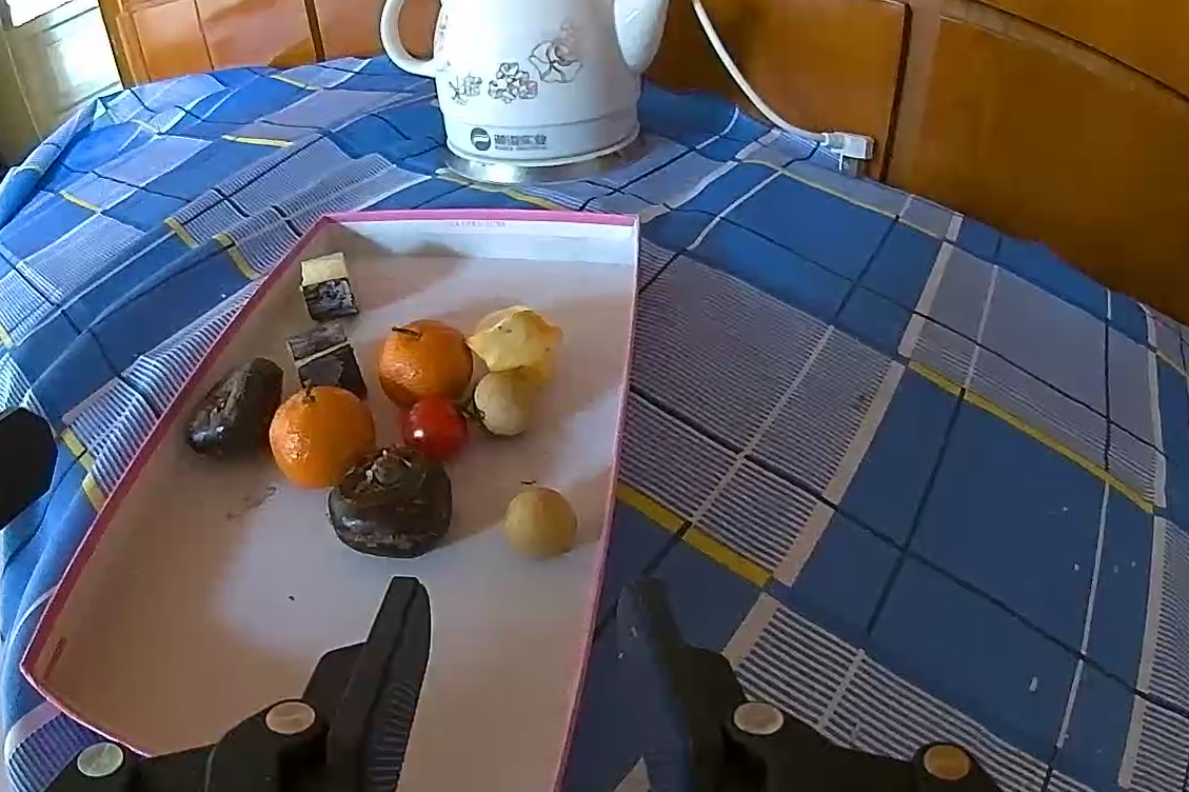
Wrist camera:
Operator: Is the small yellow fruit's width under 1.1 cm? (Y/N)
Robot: N
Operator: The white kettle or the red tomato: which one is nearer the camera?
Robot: the red tomato
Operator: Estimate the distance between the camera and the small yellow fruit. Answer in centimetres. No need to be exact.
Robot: 21 cm
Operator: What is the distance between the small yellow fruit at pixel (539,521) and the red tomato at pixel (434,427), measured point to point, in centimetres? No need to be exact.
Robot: 6 cm
